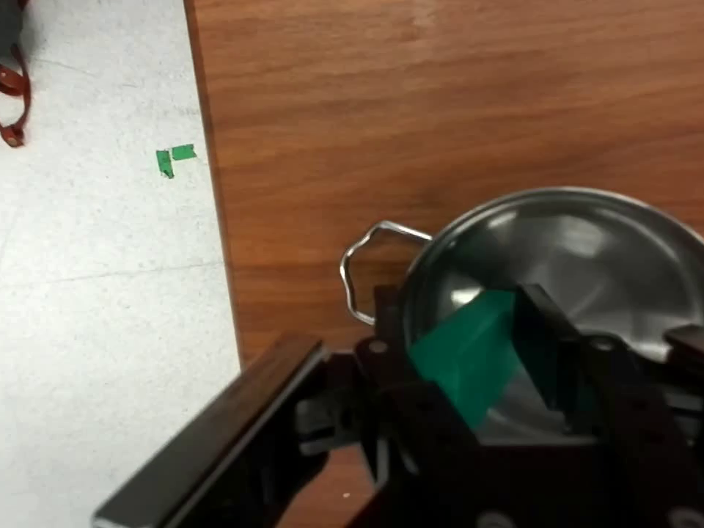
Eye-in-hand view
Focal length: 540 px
<question>What's the camera's distance to the small metal pot at (633, 257) (millimeters)? Reply in plain English.</question>
<answer>Roughly 166 millimetres from the viewpoint.</answer>
<question>Camera-to-point (275, 376) range (millimeters)? Reply in plain English.</question>
<answer>Depth: 116 millimetres.</answer>
<question>Tell me the distance from the camera to point (408, 155). (Unit: millimeters) Reply in plain English.</question>
<answer>Roughly 186 millimetres.</answer>
<question>Compute the depth of point (485, 252) in camera coordinates. (Unit: millimeters) Reply in plain English.</question>
<answer>Looks like 175 millimetres.</answer>
